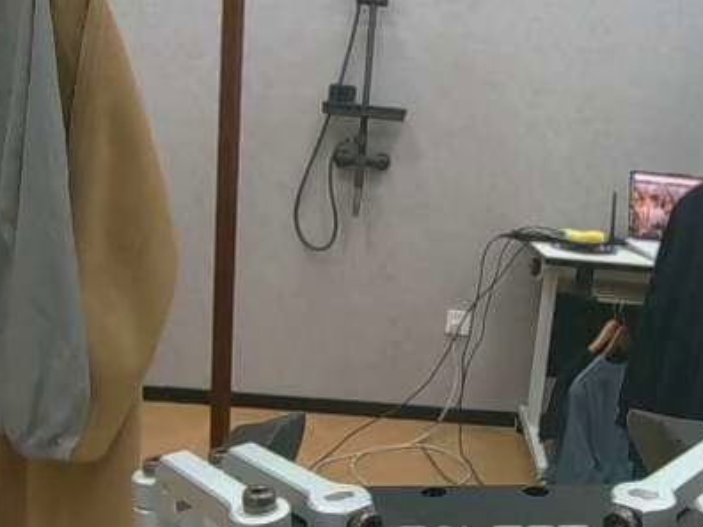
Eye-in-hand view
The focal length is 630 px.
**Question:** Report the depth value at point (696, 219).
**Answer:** 1251 mm.

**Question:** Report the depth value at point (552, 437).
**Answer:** 1585 mm.

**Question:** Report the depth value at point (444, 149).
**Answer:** 2031 mm.

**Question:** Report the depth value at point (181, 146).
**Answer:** 2073 mm.

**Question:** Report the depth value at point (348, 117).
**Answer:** 2030 mm.

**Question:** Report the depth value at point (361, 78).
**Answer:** 2004 mm.

